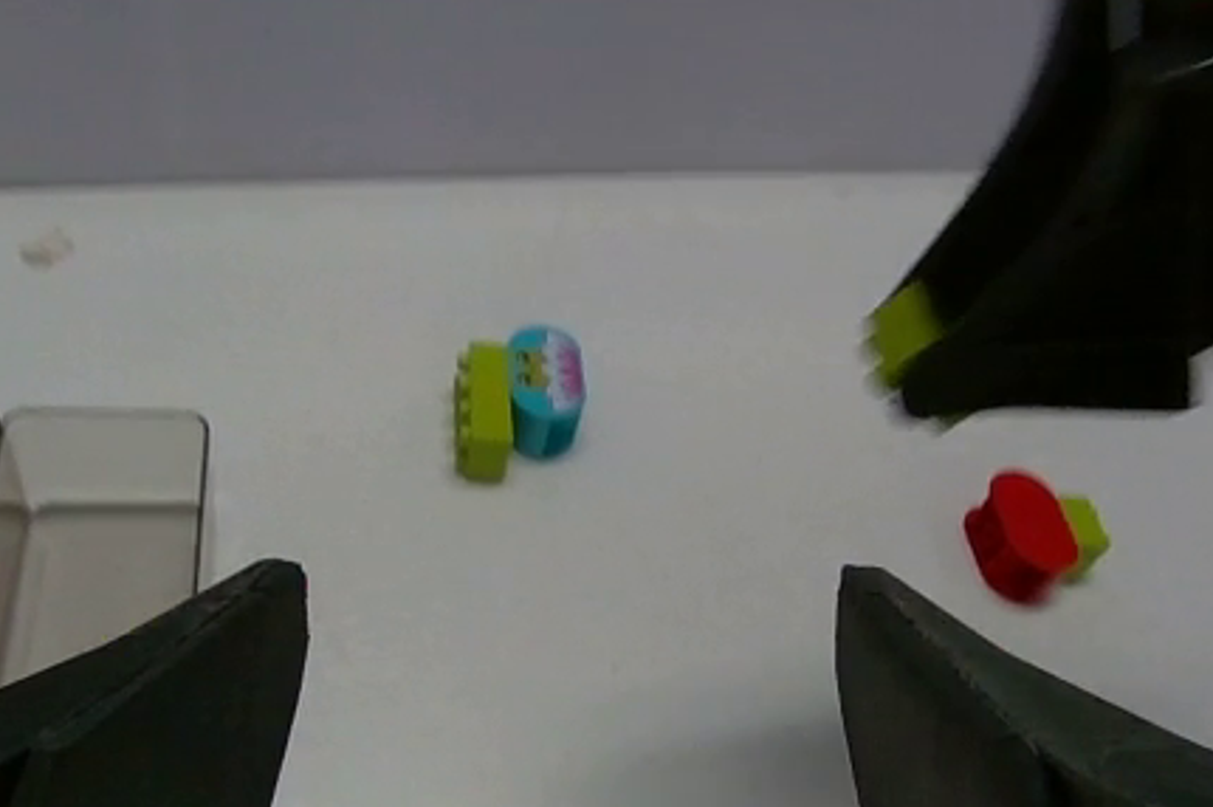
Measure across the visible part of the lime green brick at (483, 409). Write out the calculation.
Real span ≈ 7.1 cm
Edge pixels: (483, 342), (483, 481)
Apparent span = 481 - 342 = 139 px
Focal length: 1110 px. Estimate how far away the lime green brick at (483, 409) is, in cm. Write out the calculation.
Distance = focal length * real span / apparent span = 1110 * 7.1 / 139 = 56.7 cm
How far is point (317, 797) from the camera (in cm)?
42.5
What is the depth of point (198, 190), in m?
0.634
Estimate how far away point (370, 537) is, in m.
0.507
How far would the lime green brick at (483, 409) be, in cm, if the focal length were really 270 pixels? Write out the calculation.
Distance = focal length * real span / apparent span = 270 * 7.1 / 139 = 13.8 cm
